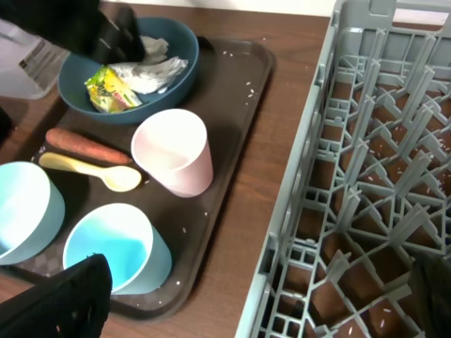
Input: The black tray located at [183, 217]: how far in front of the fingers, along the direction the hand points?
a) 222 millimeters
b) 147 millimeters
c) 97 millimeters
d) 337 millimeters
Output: a) 222 millimeters
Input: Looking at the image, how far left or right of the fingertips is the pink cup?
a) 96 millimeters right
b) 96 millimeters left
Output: b) 96 millimeters left
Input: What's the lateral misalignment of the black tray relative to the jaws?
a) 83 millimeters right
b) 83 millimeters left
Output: b) 83 millimeters left
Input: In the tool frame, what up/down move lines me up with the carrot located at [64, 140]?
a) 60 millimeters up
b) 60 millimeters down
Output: b) 60 millimeters down
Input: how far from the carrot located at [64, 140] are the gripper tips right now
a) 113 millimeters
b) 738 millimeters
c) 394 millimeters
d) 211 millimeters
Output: c) 394 millimeters
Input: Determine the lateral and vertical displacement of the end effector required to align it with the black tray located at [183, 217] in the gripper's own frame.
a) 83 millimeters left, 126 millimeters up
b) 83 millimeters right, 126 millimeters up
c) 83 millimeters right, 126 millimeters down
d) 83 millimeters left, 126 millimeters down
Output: d) 83 millimeters left, 126 millimeters down
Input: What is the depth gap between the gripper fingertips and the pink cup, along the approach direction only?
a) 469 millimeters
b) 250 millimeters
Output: b) 250 millimeters
